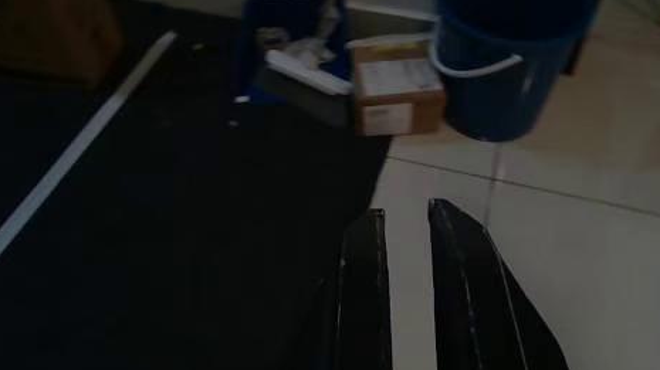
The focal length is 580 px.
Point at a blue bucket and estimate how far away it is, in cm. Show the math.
Pixel: (511, 74)
Edges: (437, 10), (556, 76)
Apparent span = sqrt((556 - 437)**2 + (76 - 10)**2) = 136 px
True span ~ 25.0 cm
Distance from the camera = focal length * true span / apparent span = 580 * 25.0 / 136 = 106.6 cm
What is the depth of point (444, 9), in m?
1.057
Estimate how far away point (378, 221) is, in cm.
9.3
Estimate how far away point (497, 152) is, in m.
1.161
